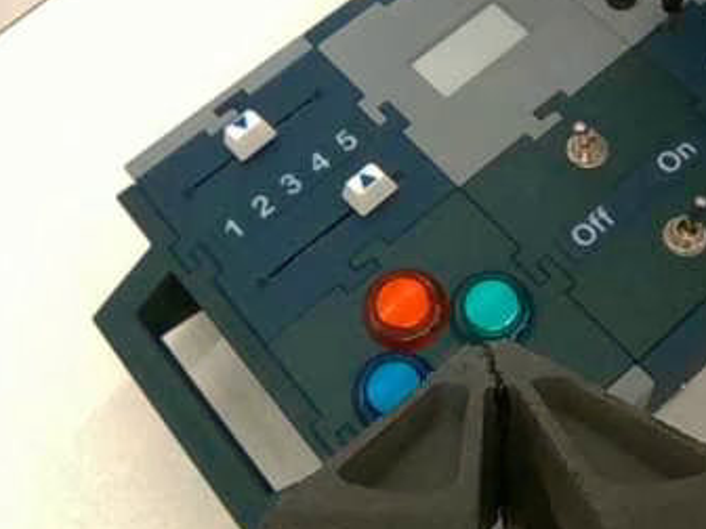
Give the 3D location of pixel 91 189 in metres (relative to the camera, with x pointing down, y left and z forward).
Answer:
(-0.042, 0.142, 0.512)

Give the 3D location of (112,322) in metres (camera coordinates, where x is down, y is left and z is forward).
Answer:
(0.023, 0.096, 0.377)

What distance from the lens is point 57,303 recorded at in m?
0.490

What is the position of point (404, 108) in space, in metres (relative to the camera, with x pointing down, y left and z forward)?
(-0.067, -0.023, 0.387)

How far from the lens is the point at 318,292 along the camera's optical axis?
361mm

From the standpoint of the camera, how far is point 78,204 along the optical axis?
0.510 metres

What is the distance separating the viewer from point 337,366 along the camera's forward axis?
13.71 inches

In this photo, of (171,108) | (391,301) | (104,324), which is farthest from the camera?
(171,108)

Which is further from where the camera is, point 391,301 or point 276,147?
point 276,147

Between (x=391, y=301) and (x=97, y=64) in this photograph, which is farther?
(x=97, y=64)

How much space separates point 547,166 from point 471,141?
33 mm

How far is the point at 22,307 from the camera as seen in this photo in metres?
0.493

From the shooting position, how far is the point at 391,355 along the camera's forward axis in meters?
0.342

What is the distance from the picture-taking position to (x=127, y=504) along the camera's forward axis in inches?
17.38

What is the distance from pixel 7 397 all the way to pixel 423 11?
282mm

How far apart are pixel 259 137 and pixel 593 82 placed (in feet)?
0.469

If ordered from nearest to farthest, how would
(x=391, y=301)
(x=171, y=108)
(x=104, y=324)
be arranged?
1. (x=391, y=301)
2. (x=104, y=324)
3. (x=171, y=108)

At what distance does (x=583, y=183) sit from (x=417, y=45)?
10.0cm

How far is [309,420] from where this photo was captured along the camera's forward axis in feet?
1.125

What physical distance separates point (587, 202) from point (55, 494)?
28.6 centimetres

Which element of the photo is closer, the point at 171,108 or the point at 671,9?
the point at 671,9

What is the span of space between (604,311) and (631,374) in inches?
1.02

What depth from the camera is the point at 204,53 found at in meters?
0.533
